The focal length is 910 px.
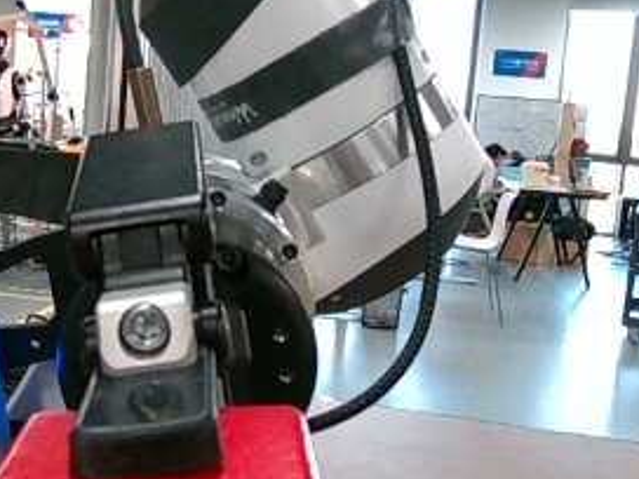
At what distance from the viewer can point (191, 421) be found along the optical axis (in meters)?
0.127

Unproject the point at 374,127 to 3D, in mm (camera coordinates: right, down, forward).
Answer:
(21, -45, 370)

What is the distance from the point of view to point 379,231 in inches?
14.71

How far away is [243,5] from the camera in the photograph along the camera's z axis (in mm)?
358

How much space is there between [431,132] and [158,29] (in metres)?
0.119

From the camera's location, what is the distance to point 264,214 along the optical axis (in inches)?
11.36

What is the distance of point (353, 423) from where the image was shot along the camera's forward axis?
1261 millimetres

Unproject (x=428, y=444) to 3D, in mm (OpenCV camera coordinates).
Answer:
(139, 268, 1207)

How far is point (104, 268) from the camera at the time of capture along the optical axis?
16.3 cm

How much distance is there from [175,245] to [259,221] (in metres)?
0.116

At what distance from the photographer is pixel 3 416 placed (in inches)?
10.70

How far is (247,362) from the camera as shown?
0.894 feet

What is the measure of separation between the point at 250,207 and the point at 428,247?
4.27 inches

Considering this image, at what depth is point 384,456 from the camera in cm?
114.7

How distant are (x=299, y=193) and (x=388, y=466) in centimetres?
81.3

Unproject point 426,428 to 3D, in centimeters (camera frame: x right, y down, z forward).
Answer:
(14.4, 26.0, 127.3)
